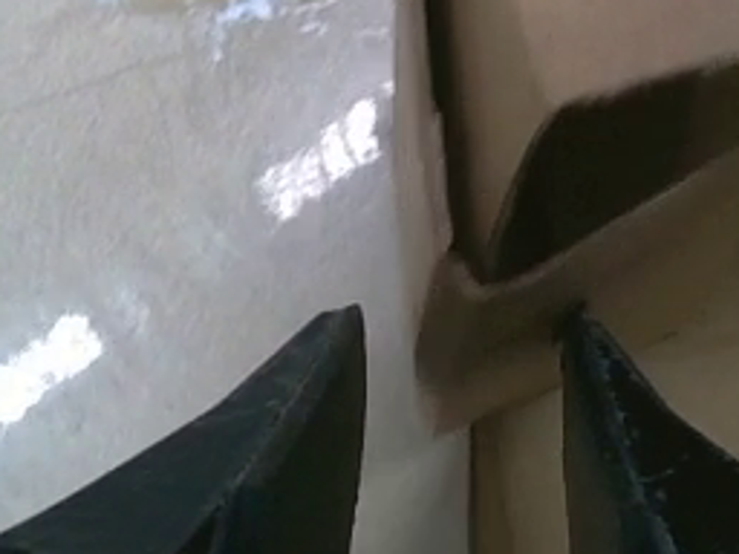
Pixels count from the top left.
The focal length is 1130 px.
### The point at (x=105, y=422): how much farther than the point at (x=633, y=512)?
10.7 cm.

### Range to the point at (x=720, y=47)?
8.0 cm.

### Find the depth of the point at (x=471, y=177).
9.7 cm.

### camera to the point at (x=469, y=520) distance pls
19.2 cm.

